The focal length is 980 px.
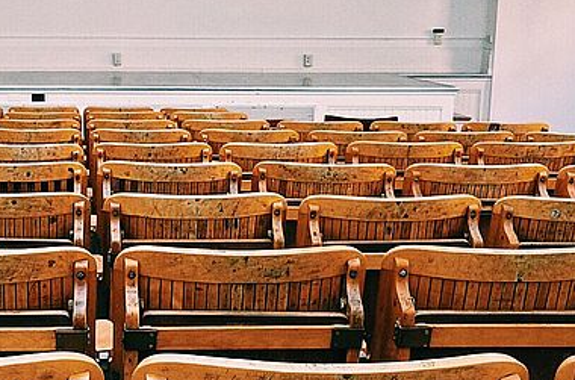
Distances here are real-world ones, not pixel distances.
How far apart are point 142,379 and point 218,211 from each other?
1.44m

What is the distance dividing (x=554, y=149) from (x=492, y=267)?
8.55ft

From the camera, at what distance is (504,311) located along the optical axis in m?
2.35

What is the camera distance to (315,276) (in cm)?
230

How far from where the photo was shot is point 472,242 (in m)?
3.02

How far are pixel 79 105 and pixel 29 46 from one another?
64.8 inches

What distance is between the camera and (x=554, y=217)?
9.87 ft

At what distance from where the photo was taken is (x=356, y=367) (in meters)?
1.42

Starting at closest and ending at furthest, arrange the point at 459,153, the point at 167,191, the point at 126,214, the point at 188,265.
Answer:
the point at 188,265, the point at 126,214, the point at 167,191, the point at 459,153

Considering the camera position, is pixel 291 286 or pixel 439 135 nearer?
pixel 291 286

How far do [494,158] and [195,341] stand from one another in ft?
9.43

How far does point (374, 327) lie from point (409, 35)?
357 inches

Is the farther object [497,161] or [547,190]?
[497,161]

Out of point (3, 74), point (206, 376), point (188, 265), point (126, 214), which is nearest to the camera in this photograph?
point (206, 376)

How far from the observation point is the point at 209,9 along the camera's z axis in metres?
11.0

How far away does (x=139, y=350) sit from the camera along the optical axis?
2.18 m

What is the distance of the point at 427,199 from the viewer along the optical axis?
9.76 ft

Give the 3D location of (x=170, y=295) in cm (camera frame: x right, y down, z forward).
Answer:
(-27, 25, 228)

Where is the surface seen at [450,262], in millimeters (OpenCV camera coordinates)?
(368, 166, 2296)

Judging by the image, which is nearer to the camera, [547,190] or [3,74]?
[547,190]

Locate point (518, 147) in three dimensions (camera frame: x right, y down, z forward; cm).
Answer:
(108, -20, 477)

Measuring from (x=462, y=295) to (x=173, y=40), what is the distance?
892 cm

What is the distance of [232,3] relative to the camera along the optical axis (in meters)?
11.0
